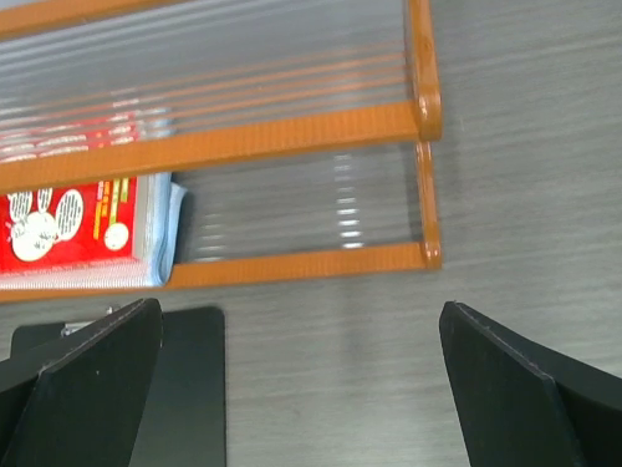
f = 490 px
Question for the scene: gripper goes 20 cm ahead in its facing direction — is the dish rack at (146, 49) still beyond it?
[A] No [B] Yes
[B]
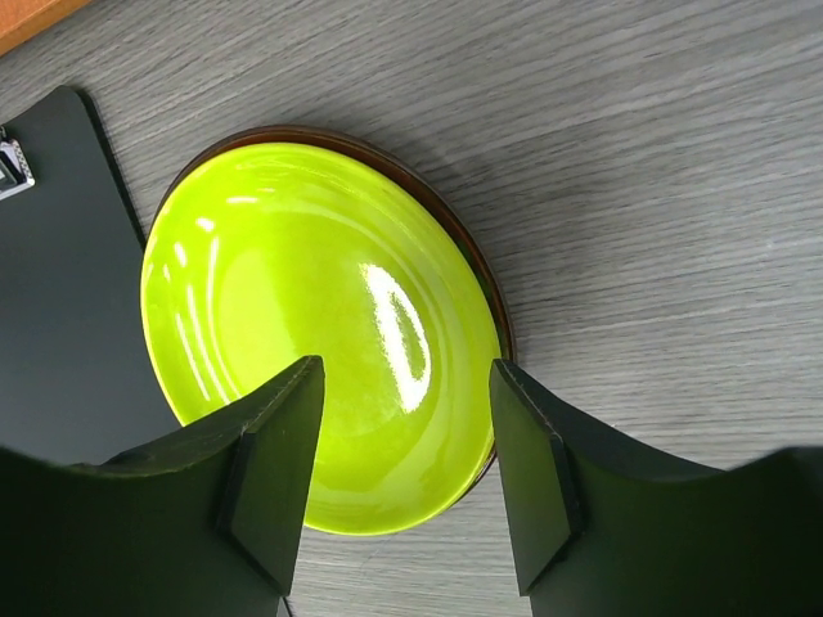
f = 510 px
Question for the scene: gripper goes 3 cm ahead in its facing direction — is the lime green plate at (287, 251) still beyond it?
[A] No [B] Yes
[B]
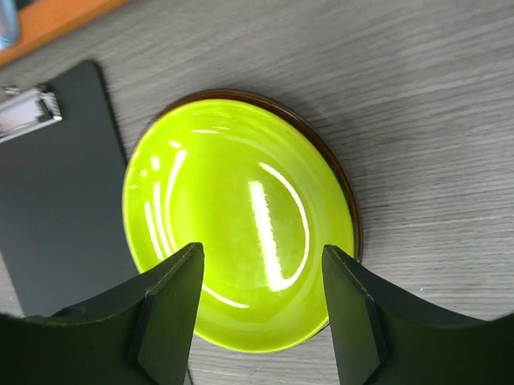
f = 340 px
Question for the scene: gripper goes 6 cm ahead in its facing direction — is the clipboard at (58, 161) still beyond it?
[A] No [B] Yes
[B]
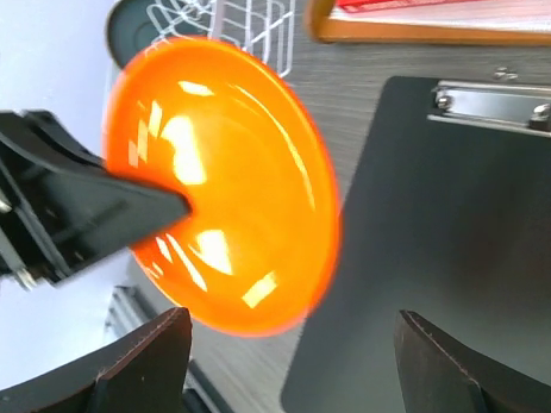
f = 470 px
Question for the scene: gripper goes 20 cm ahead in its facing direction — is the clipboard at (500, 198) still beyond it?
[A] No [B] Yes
[A]
